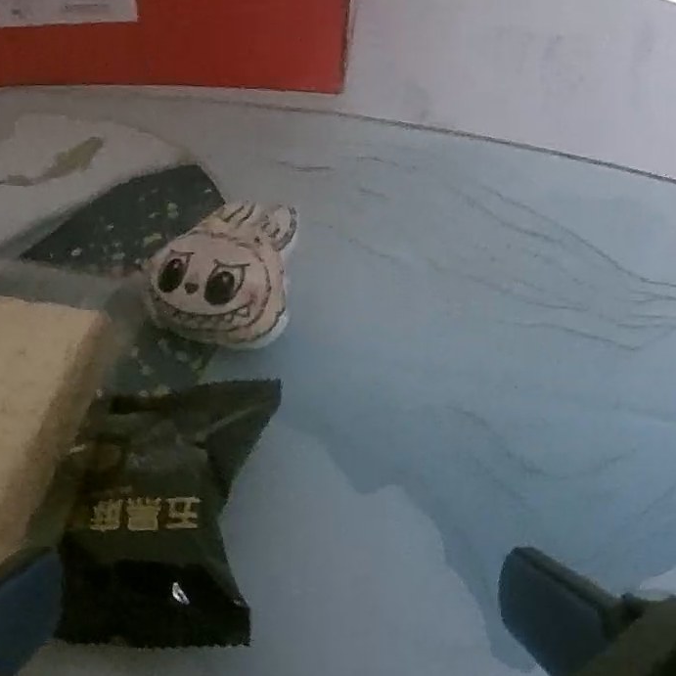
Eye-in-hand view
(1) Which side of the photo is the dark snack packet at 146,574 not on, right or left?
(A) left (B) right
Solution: (B)
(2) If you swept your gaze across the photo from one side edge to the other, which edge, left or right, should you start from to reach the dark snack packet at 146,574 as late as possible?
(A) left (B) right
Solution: (B)
